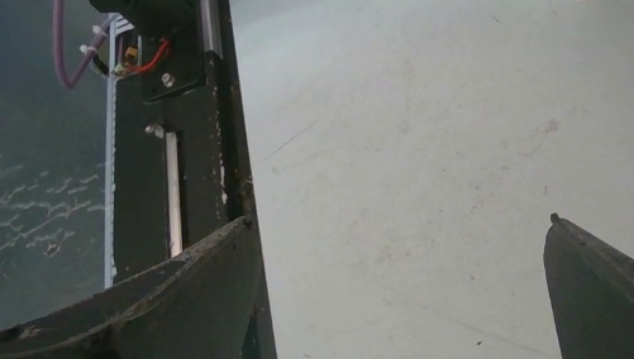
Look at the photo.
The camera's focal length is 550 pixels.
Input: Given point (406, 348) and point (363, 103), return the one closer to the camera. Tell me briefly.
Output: Point (406, 348) is closer.
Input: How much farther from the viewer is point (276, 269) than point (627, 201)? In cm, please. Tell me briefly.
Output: About 9.9 cm.
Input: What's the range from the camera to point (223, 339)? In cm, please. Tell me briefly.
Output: The camera is 12.2 cm from point (223, 339).
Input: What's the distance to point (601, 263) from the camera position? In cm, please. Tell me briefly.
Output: Roughly 10.1 cm from the viewpoint.
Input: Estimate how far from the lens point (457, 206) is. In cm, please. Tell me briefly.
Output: I'd say 43.2 cm.
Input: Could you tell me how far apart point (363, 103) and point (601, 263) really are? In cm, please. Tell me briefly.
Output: It's about 41.5 cm.
